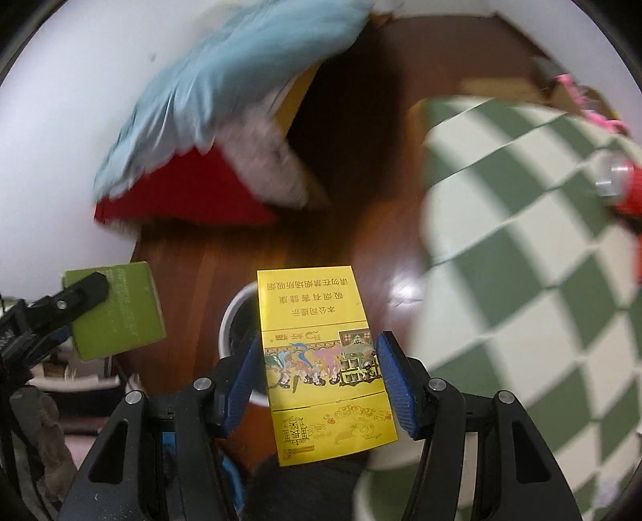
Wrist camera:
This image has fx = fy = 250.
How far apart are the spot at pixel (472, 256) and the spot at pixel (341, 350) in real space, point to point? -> 15.2 cm
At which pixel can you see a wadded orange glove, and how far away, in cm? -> The camera can't see the wadded orange glove from here.
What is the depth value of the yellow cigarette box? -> 11.0 cm
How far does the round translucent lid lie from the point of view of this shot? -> I don't see any round translucent lid in this image.
